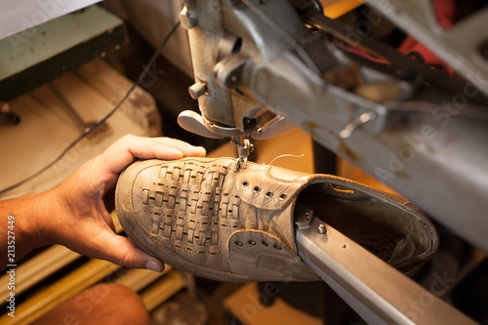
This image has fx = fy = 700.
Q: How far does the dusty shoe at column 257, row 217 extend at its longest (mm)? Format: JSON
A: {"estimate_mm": 285}
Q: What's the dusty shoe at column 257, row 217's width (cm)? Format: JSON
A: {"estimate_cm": 10.2}
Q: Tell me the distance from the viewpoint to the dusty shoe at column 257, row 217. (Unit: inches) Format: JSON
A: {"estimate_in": 23.8}
